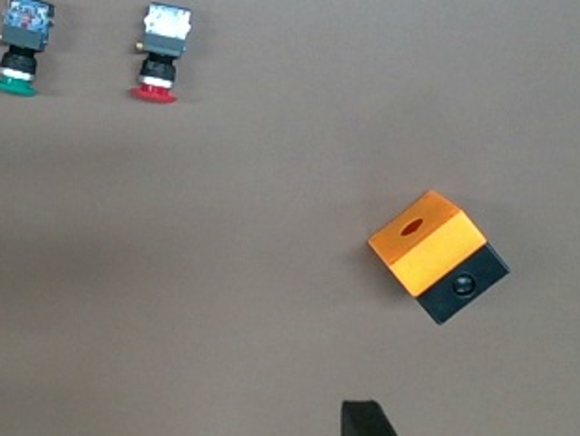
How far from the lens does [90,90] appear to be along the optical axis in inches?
23.44

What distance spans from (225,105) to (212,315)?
0.190 m

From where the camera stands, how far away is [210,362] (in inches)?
26.56

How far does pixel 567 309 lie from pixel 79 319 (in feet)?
1.445

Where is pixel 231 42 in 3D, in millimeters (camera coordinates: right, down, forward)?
(-50, -148, 601)

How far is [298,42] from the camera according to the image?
0.608 meters

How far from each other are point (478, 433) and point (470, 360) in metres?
0.074

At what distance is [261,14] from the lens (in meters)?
0.598

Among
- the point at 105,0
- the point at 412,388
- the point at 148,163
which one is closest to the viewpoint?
the point at 105,0

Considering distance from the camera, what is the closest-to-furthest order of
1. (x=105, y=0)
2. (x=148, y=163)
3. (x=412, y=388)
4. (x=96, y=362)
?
(x=105, y=0), (x=148, y=163), (x=96, y=362), (x=412, y=388)

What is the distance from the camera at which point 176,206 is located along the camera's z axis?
632mm

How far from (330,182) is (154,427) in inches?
11.10

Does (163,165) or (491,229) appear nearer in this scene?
(163,165)

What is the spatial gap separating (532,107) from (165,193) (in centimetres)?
32.3

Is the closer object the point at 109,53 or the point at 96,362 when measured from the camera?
the point at 109,53

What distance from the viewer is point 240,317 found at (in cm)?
66.6

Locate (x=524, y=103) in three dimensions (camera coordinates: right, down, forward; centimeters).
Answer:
(19.7, -9.9, 64.8)

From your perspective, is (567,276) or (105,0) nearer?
(105,0)

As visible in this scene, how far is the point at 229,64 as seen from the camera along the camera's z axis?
605 mm

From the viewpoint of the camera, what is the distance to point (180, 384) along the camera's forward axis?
0.677 m

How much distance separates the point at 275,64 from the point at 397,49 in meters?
0.103

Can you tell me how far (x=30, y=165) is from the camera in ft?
1.985

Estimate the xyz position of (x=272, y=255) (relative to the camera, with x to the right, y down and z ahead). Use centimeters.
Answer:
(-1.8, 3.2, 65.5)
